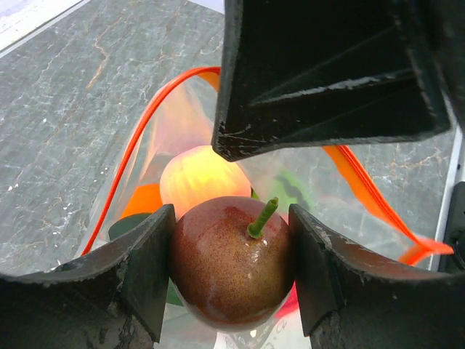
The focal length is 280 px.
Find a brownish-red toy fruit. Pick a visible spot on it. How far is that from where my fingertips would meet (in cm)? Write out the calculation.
Where the fingertips would meet: pixel (232, 210), depth ≈ 14.9 cm
Brownish-red toy fruit: pixel (231, 270), depth ≈ 10.2 cm
Ahead = object depth − fingertip depth = 10.2 − 14.9 = -4.7 cm
Right of the fingertips ≈ 0.0 cm
Down from the fingertips ≈ 1.6 cm
Distance = √(ahead² + right² + down²) = √((-4.7)² + 0.0² + 1.6²) = 5.0 cm
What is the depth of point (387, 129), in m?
0.080
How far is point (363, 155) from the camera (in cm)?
40.6
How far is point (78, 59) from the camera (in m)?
0.472
